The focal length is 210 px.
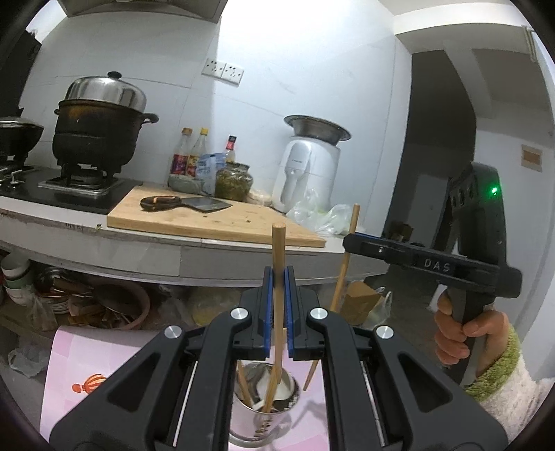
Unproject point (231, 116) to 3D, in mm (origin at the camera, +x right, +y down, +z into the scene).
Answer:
(-197, -438, 810)

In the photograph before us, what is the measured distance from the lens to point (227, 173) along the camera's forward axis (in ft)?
2.200

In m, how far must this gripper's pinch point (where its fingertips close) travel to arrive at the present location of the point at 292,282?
0.026

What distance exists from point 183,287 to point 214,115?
675mm

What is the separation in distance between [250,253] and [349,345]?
0.323 meters

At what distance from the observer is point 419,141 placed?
3.897 meters

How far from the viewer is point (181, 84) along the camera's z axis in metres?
0.671

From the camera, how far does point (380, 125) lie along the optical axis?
1202mm

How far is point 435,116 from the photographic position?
9.671 feet

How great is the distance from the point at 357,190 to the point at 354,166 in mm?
159

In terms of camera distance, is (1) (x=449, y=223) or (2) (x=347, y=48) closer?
(2) (x=347, y=48)

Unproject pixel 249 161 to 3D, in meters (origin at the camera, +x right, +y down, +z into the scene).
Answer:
(-0.127, -0.261, 0.906)

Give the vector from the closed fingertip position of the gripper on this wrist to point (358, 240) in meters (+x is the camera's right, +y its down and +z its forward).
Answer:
(0.075, -0.016, 0.059)

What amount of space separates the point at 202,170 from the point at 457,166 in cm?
497.9

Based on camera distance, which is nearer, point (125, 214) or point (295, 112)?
point (125, 214)

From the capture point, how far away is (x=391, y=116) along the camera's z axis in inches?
48.68

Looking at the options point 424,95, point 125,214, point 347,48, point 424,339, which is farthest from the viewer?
point 424,95

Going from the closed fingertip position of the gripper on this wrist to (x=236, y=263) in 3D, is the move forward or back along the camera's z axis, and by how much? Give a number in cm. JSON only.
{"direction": "forward", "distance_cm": 23.7}

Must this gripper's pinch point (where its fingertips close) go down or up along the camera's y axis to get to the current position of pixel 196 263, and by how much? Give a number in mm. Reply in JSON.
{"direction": "down", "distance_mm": 37}

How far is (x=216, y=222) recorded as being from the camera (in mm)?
391

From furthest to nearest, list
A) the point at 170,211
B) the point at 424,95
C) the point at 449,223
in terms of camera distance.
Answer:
1. the point at 449,223
2. the point at 424,95
3. the point at 170,211

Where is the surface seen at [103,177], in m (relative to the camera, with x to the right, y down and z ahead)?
(-0.498, -0.123, 0.444)

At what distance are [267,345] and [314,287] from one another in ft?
1.803

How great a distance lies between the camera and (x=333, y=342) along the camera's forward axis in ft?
0.208

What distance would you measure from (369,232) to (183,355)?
1.531 m

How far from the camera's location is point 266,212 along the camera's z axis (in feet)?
2.118

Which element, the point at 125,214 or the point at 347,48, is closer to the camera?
the point at 125,214
